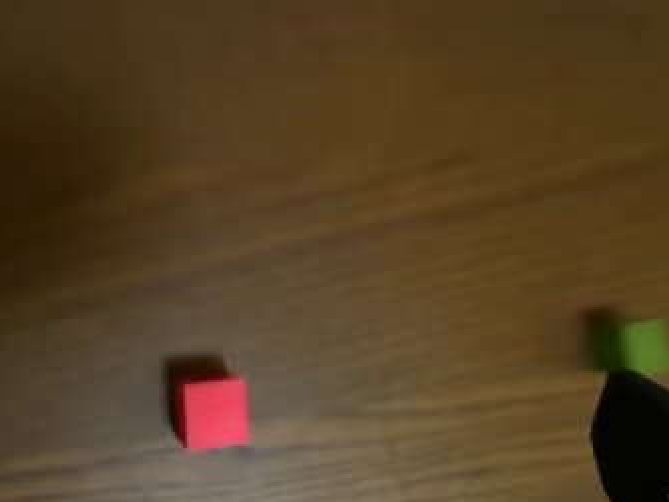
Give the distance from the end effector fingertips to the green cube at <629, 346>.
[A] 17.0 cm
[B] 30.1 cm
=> [B] 30.1 cm
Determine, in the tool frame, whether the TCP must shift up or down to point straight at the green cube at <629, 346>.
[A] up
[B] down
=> [B] down
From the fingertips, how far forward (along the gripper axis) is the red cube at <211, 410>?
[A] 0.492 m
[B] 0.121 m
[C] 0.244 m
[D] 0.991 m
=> [B] 0.121 m
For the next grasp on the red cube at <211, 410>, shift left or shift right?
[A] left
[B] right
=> [A] left
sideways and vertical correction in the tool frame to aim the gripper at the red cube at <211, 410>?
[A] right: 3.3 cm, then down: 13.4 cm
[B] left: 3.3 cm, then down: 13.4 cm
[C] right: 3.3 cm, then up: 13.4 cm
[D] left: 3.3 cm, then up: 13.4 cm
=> [B] left: 3.3 cm, then down: 13.4 cm
